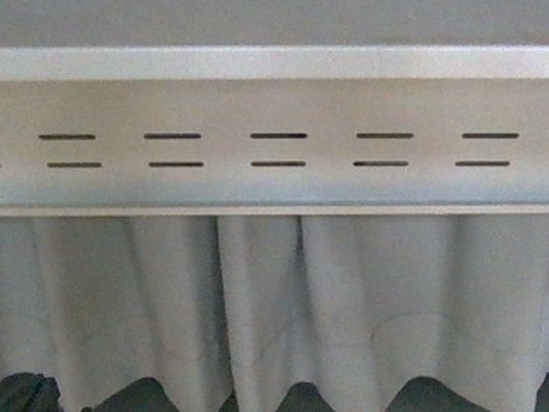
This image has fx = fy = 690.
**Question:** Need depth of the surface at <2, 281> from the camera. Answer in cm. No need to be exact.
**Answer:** It's roughly 78 cm from the lens.

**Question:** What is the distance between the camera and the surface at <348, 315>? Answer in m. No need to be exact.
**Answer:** That's 0.76 m.

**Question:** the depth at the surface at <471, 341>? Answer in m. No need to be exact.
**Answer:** That's 0.76 m.

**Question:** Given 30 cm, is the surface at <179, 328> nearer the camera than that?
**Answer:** No.

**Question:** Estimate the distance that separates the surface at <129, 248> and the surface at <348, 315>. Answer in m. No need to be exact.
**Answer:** 0.25 m or so.

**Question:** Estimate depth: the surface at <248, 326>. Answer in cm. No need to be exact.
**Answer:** Close to 71 cm.

